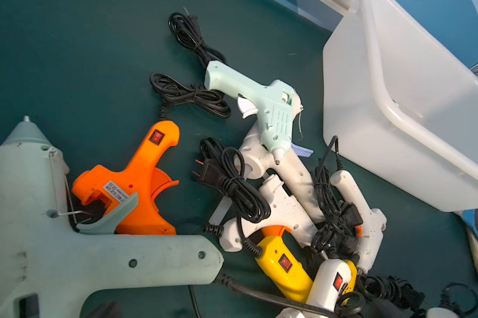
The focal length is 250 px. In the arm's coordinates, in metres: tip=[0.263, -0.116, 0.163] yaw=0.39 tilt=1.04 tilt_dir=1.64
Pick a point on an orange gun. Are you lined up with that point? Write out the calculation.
Orange gun: pixel (143, 179)
Spot straight below the gripper: (164, 300)
Gap right in the image: about -0.035 m
Gap up in the image: about 0.086 m
Image right, in the arm's axes = (cos(yaw), sin(yaw)) = (cos(0.39), sin(0.39)) = (0.925, 0.380)
Image up, in the arm's axes = (-sin(yaw), cos(yaw)) = (-0.380, 0.925)
Move = gap right * image right + gap up * image up = -0.035 * (0.925, 0.380) + 0.086 * (-0.380, 0.925) = (-0.065, 0.066) m
New position = tip + move = (0.263, -0.116) + (-0.065, 0.066) = (0.198, -0.050) m
Length of the move = sqrt((-0.065)^2 + 0.066^2) = 0.093 m
Lined up (within 0.02 m)? 0.093 >= 0.02, so no
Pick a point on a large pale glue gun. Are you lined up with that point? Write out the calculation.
Large pale glue gun: pixel (50, 264)
Spot straight below the gripper: (164, 300)
Gap right in the image: about -0.079 m
Gap up in the image: about 0.018 m
Image right, in the arm's axes = (cos(yaw), sin(yaw)) = (cos(0.39), sin(0.39)) = (0.925, 0.380)
Image up, in the arm's axes = (-sin(yaw), cos(yaw)) = (-0.380, 0.925)
Move = gap right * image right + gap up * image up = -0.079 * (0.925, 0.380) + 0.018 * (-0.380, 0.925) = (-0.080, -0.013) m
New position = tip + move = (0.263, -0.116) + (-0.080, -0.013) = (0.183, -0.129) m
Length of the move = sqrt((-0.080)^2 + (-0.013)^2) = 0.081 m
Lined up (within 0.02 m)? 0.081 >= 0.02, so no
